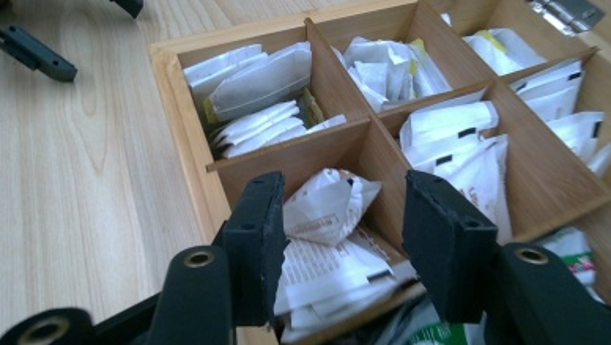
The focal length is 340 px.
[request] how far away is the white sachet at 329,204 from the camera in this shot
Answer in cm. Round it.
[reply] 14cm
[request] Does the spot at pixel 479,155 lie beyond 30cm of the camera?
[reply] No
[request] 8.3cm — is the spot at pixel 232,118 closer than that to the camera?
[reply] No
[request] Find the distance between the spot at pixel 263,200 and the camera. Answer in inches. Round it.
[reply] 3in
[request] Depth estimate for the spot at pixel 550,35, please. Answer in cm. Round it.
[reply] 20cm
